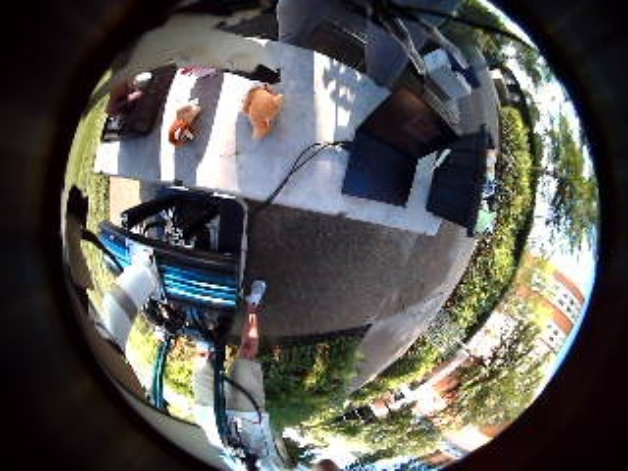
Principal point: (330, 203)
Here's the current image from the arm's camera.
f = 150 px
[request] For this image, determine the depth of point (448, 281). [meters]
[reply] 2.307 m
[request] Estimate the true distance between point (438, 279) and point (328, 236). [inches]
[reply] 91.7 in
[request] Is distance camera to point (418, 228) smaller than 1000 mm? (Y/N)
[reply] Y
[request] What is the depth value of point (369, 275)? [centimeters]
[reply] 142.7 cm
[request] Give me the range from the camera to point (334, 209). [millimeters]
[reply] 554 mm
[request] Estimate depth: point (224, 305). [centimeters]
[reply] 31.1 cm
